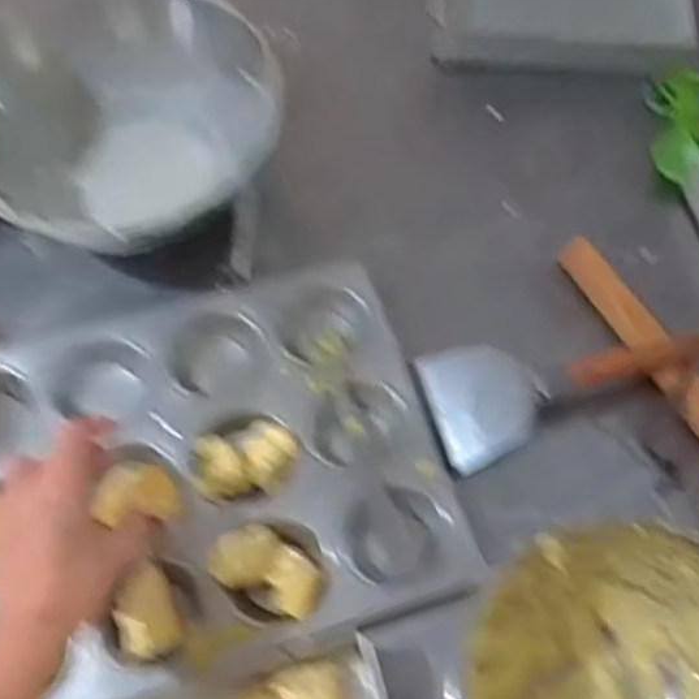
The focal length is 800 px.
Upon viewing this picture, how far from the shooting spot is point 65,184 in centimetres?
67.6

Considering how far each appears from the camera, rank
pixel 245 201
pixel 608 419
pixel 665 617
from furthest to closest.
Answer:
pixel 245 201 → pixel 608 419 → pixel 665 617

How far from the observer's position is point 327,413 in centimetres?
56.9

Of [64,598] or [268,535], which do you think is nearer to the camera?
[64,598]

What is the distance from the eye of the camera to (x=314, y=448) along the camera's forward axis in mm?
571

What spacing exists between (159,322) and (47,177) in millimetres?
158

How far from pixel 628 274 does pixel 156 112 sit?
421 mm

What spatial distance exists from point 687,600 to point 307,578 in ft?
0.779

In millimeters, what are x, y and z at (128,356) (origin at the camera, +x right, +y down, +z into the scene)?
(-159, 5, 587)

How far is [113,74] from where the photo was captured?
0.667m

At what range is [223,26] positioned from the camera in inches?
25.49

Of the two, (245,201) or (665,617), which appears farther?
(245,201)

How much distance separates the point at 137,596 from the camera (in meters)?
0.507

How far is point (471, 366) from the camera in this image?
59.4cm

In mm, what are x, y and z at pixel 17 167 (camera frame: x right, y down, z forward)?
(-262, -143, 656)

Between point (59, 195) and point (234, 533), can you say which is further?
point (59, 195)

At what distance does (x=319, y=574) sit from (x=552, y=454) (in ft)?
0.603

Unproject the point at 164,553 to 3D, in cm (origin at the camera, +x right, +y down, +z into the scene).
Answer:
(-11.9, 13.3, 51.9)

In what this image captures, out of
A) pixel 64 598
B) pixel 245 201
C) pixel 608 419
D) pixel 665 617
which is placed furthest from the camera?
pixel 245 201

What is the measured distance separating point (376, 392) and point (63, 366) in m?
0.222

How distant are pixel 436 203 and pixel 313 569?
0.315m

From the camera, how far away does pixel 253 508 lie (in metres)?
0.541

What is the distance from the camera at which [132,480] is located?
524 millimetres
